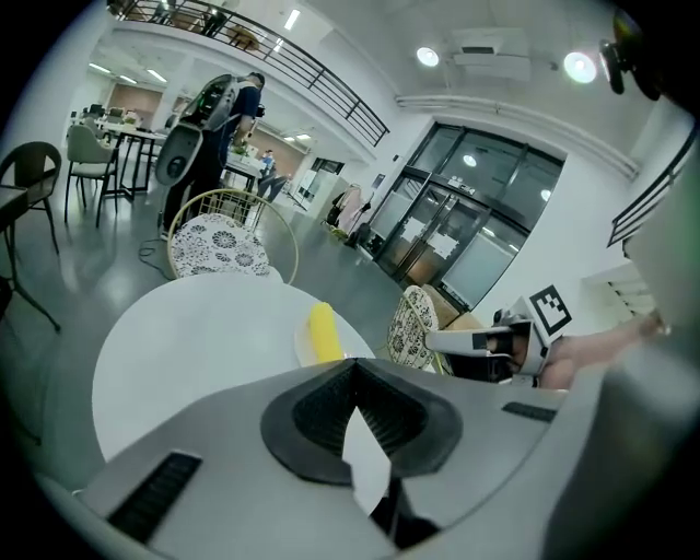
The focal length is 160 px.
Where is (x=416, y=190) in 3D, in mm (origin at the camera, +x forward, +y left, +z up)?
(3846, -1672, 2287)

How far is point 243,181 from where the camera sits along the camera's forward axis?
3.10 m

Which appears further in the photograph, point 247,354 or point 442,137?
point 442,137

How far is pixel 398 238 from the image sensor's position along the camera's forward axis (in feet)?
13.04

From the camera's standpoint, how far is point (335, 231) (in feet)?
14.16

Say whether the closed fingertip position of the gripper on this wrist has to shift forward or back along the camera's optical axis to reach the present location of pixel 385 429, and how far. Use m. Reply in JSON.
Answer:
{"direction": "back", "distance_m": 0.034}

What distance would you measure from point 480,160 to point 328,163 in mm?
4726

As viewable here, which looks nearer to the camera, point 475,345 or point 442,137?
point 475,345

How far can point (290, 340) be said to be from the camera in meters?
0.30

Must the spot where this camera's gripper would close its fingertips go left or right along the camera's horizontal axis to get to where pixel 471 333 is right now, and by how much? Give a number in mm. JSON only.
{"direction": "right", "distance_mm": 129}

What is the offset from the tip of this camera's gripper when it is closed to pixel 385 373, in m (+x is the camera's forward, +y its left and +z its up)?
(-0.027, -0.011, 0.001)

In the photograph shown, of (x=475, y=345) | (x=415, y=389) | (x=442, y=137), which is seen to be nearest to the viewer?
(x=415, y=389)

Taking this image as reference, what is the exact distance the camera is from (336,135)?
11.677ft

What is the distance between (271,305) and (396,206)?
450.7 centimetres

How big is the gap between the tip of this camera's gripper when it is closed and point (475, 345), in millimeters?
138

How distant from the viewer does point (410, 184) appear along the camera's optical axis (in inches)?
156.18

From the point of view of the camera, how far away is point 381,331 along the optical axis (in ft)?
6.18

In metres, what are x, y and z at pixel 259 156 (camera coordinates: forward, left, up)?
(4.405, 3.097, 4.112)

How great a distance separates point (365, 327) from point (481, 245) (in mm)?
2928

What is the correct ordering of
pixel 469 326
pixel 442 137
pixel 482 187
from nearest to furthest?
pixel 469 326 → pixel 482 187 → pixel 442 137

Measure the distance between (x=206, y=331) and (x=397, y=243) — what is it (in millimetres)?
4134

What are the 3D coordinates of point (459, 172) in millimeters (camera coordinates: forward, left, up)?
(3164, -2608, 2574)

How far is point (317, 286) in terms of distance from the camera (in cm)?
197.9

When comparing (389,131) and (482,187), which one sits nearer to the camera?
(482,187)

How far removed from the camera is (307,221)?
4.18 m

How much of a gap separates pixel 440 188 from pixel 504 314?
4319 millimetres

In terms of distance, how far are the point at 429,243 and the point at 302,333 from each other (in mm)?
3784
